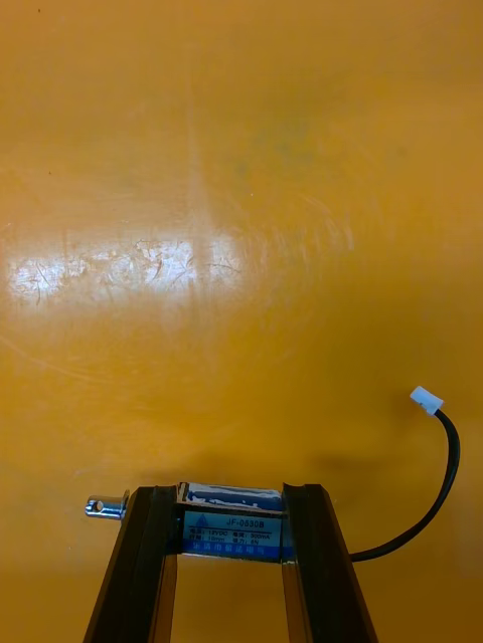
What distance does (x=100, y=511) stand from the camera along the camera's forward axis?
0.128 metres

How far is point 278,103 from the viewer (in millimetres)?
122

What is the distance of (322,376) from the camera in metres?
0.123

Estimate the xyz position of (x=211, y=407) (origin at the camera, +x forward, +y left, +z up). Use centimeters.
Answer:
(12.6, 0.6, -3.1)

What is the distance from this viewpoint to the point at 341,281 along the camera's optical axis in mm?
122

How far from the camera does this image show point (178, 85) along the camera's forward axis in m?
0.123

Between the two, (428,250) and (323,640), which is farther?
(428,250)

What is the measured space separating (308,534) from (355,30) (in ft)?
0.459

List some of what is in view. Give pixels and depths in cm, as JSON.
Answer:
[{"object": "white plug", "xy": [426, 400], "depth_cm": 12.1}]

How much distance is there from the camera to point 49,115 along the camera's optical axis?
126mm

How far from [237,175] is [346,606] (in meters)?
0.110

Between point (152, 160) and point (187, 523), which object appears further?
point (152, 160)

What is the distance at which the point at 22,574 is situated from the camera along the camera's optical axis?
133 mm

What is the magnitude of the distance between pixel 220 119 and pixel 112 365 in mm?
85

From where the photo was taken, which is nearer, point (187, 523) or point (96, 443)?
point (187, 523)

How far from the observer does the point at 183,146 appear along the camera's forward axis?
12.4 cm

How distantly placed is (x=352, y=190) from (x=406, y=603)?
132 mm

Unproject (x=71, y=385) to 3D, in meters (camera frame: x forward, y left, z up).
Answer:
(0.129, 0.052, -0.024)
